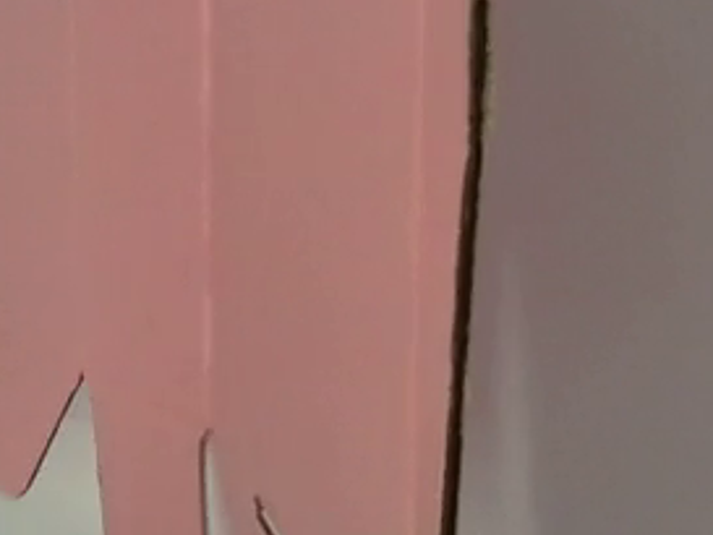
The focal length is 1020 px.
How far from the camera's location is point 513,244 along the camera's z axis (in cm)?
26.9

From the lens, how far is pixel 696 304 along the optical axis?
0.26 meters

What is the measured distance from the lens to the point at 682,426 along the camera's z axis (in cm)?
26.6

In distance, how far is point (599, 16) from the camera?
255 mm

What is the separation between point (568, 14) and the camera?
0.843ft

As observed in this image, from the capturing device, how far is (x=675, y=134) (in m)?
0.26

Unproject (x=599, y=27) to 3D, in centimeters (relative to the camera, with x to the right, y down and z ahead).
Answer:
(6.2, -6.1, 25.5)

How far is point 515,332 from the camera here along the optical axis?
0.27 m

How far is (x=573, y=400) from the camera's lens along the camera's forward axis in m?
0.27

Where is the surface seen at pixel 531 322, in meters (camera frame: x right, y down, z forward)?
(0.047, 0.015, 0.271)
